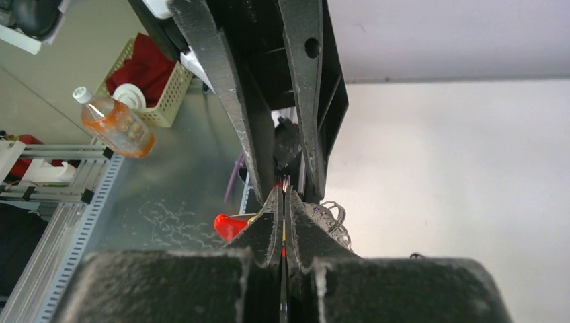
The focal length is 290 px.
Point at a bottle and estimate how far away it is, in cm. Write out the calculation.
Location: (109, 119)
Edge pixels: (98, 137), (125, 105)
Size in the image = √((125 − 98)² + (137 − 105)²) = 42 px
True size ≈ 9.3 cm
Depth = focal length × true size ÷ size in the image = 290 × 9.3 ÷ 42 = 64.2 cm
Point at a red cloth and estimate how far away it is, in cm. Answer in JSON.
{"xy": [145, 70], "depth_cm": 80.0}
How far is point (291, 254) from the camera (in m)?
0.072
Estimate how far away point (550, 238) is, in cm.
49.6
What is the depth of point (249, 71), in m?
0.178
